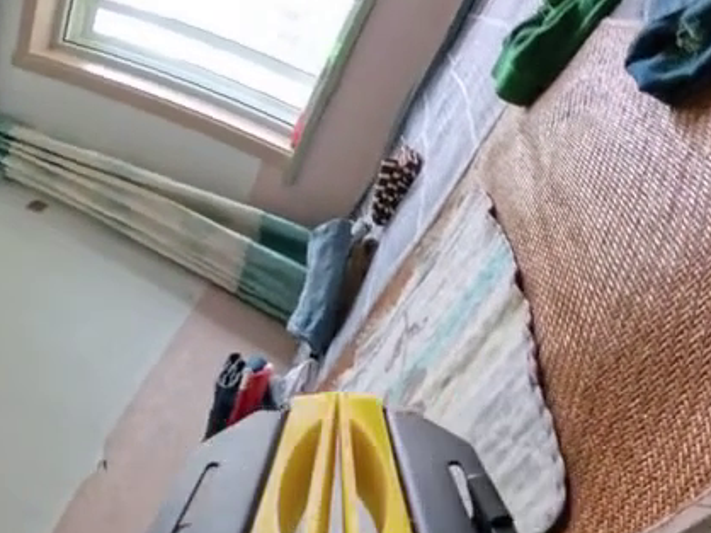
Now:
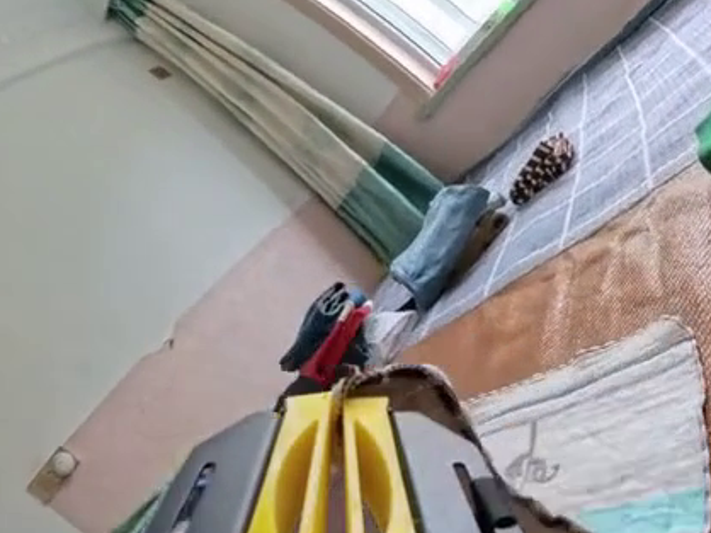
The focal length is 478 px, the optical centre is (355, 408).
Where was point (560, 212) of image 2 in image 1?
[414, 213]
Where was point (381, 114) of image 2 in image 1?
[252, 190]
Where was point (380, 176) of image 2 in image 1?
[266, 248]
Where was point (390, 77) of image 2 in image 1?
[250, 152]
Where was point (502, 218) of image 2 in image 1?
[371, 243]
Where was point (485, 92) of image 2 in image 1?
[340, 138]
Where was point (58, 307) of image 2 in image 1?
out of view
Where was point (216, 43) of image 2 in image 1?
[82, 165]
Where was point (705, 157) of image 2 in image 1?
[504, 92]
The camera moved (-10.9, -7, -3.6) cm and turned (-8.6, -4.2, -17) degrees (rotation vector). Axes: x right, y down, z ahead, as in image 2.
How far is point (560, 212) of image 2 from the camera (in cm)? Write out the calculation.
In image 1: (414, 213)
Lens distortion: too large to triangulate
Estimated depth ≈ 91.9 cm
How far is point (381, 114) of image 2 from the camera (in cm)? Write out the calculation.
In image 1: (252, 190)
Lens distortion: too large to triangulate
Estimated depth ≈ 218.9 cm
